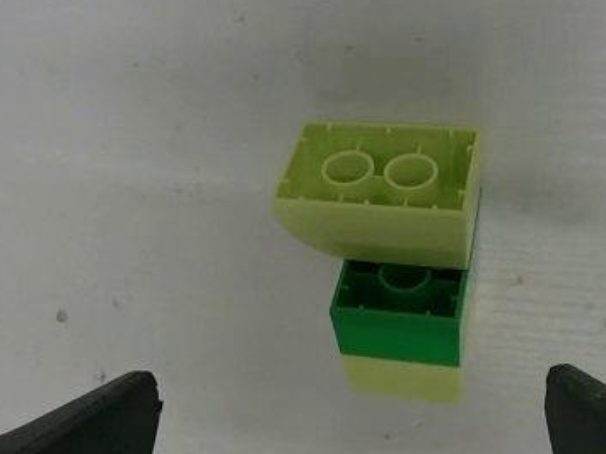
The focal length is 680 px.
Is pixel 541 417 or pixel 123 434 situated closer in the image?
pixel 123 434

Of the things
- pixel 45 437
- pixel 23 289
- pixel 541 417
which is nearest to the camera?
pixel 45 437

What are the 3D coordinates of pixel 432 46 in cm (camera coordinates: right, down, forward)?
(3.3, -4.6, 17.5)

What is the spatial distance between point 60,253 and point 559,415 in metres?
0.174

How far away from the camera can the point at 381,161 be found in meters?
0.165

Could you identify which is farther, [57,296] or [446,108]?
[57,296]

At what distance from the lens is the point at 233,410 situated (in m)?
0.239

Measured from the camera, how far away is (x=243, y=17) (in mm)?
189

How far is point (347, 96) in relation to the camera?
0.187 metres

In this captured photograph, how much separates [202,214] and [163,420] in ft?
0.284

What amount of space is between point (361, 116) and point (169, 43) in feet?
0.190

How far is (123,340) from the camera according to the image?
0.797 ft

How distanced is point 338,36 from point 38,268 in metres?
0.134

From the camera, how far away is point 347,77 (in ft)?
0.608

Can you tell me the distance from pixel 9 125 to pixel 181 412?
11.2 centimetres

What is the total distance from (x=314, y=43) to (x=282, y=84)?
15 mm

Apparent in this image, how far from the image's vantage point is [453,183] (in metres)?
0.154

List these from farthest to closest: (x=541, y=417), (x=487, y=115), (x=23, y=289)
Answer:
1. (x=23, y=289)
2. (x=541, y=417)
3. (x=487, y=115)

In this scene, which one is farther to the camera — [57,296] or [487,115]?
[57,296]

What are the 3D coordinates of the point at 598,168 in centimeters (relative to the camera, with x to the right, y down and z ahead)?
(7.7, -1.6, 17.1)

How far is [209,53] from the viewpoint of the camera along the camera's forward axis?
0.196 metres

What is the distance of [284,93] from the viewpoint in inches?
7.57

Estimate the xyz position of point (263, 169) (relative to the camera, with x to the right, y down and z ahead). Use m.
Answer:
(-0.011, -0.016, 0.202)
